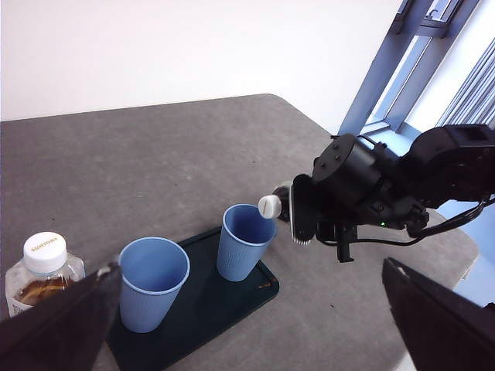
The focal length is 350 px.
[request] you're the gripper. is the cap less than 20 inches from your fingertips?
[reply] Yep
